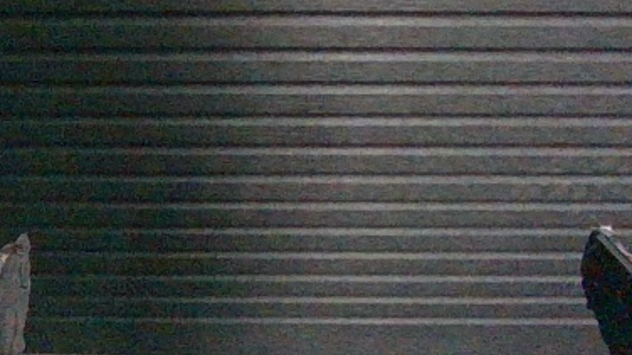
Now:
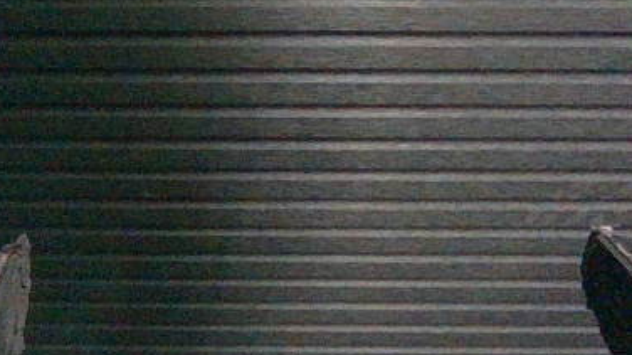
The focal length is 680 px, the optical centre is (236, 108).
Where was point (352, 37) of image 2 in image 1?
[344, 19]
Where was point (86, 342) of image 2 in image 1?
[90, 316]
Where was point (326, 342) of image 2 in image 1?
[321, 313]
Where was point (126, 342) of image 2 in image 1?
[129, 315]
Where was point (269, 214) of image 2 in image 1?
[266, 189]
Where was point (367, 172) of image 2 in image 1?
[359, 148]
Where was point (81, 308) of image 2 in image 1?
[85, 283]
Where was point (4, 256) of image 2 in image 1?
on the gripper
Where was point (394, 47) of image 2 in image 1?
[384, 28]
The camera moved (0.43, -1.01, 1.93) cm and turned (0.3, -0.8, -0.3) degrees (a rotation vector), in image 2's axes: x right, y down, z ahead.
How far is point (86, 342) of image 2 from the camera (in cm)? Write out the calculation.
In image 1: (90, 316)
Lens distortion: small
With the camera's turn undone = (90, 316) rotated by (-0.3, 0.8, 0.3) degrees = (99, 319)
Disparity in y = 319 − 342 = -23 px
Pixels from centre = 319 − 108 = 211 px
Depth = (focal length × move down − pixels from centre × move ahead) / disparity = (680 × (-1.01) − 211 × 1.93) / (-23) = (-686.8 − 407.23) / (-23) = -1094.03 / (-23) = 47.6 cm
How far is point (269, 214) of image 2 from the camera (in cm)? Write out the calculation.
In image 1: (266, 189)
Lens distortion: small
With the camera's turn undone = (266, 189) rotated by (-0.3, 0.8, 0.3) degrees = (275, 193)
Disparity in y = 193 − 214 = -21 px
Pixels from centre = 193 − 108 = 85 px
Depth = (focal length × move down − pixels from centre × move ahead) / disparity = (680 × (-1.01) − 85 × 1.93) / (-21) = (-686.8 − 164.05) / (-21) = -850.85 / (-21) = 40.5 cm
